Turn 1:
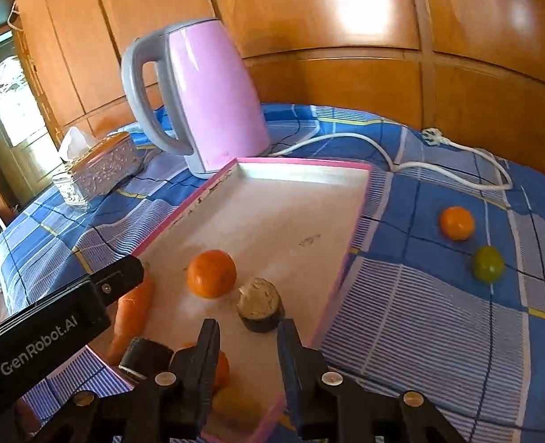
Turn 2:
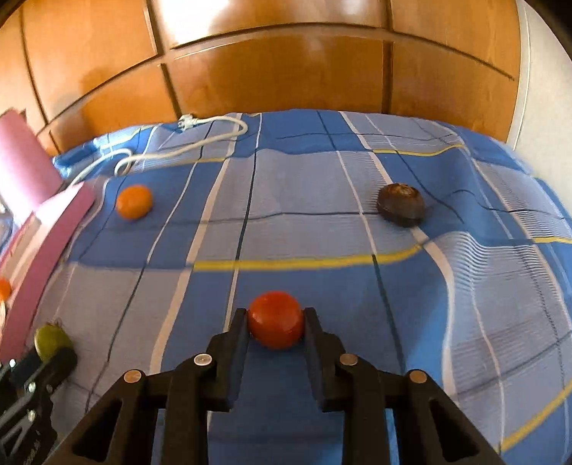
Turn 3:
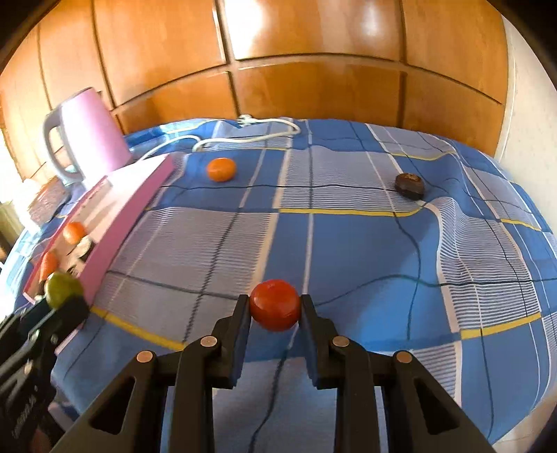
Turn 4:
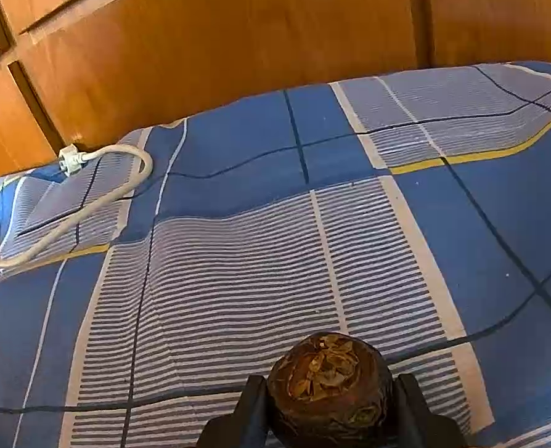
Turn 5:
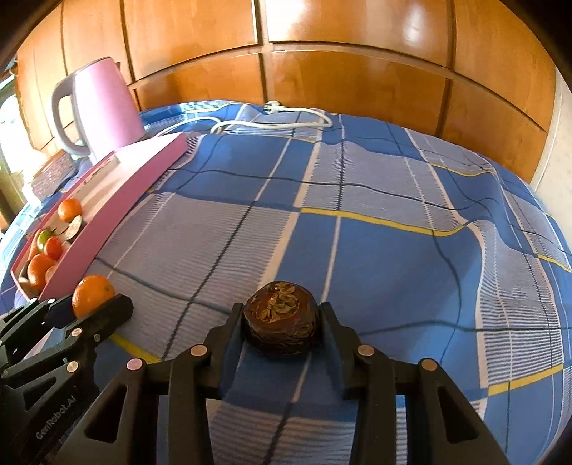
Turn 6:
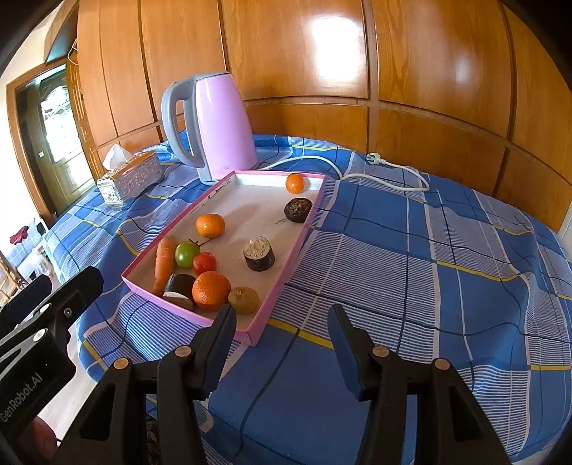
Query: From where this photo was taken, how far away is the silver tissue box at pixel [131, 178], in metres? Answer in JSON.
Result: {"value_m": 0.447}
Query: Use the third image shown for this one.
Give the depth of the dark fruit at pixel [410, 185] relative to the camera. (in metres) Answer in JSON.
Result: {"value_m": 0.211}
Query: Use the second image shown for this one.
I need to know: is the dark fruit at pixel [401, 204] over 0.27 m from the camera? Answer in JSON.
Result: {"value": false}
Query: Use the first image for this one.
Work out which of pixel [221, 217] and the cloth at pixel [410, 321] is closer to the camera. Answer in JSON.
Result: {"value": "cloth at pixel [410, 321]"}
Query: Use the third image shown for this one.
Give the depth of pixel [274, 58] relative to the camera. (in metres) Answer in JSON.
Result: {"value_m": 0.335}
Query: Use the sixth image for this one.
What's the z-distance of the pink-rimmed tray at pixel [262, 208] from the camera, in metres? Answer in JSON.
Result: {"value_m": 0.346}
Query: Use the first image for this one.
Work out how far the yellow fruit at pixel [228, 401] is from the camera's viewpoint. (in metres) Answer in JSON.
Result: {"value_m": 0.143}
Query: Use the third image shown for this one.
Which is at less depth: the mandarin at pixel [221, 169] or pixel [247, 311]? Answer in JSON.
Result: {"value": "pixel [247, 311]"}
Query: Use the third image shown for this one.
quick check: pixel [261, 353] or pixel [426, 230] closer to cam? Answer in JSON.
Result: {"value": "pixel [261, 353]"}
